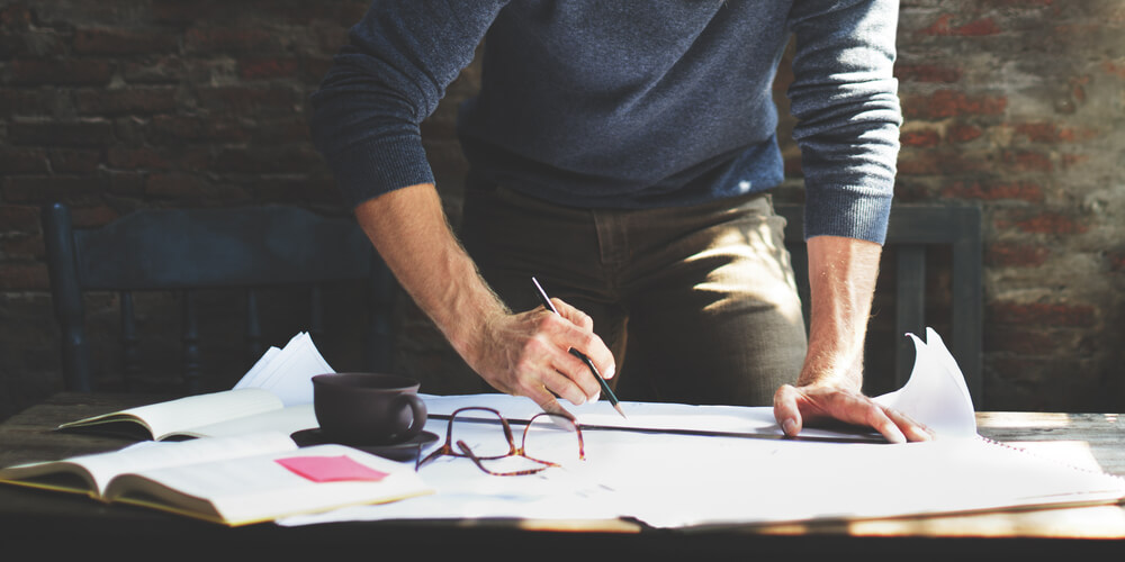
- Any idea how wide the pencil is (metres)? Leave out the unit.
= 0.007
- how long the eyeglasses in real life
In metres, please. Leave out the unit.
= 0.146
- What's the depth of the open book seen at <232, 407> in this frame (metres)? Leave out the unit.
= 1.155
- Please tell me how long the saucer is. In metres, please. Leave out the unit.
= 0.125
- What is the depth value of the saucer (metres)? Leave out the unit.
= 1.017
